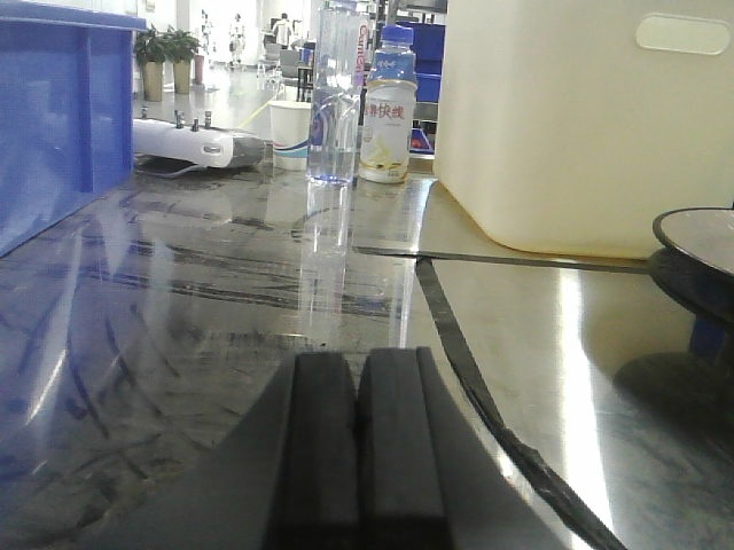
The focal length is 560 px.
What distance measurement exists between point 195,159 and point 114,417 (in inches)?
16.91

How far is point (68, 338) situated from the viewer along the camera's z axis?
300 millimetres

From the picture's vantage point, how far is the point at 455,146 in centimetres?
63.8

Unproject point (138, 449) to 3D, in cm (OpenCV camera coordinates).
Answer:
(-8.6, 8.0, 22.7)

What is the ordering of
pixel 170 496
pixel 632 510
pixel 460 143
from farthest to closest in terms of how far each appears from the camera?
pixel 460 143, pixel 632 510, pixel 170 496

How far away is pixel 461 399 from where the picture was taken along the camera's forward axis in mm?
281

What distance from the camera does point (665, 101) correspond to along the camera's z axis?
17.94 inches

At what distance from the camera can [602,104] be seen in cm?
45.6

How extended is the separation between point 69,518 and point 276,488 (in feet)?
0.53

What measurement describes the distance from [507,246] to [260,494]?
0.47 meters

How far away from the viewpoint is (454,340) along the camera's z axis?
338mm

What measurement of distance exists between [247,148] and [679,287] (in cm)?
48.3

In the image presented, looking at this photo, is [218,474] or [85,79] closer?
[218,474]

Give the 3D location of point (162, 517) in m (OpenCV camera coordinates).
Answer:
(-0.022, 0.030, 0.064)

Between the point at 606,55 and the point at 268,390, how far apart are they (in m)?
0.44

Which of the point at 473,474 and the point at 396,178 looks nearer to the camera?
the point at 473,474

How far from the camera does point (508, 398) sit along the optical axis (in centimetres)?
28.5

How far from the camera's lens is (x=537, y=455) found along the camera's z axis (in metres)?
0.25

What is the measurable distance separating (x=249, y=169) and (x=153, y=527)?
2.194 feet

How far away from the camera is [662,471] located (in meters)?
0.24

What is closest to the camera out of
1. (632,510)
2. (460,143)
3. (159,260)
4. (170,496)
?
(170,496)

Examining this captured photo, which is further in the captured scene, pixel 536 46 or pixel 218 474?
pixel 536 46

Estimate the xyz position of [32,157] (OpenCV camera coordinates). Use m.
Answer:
(-0.226, -0.065, 0.401)
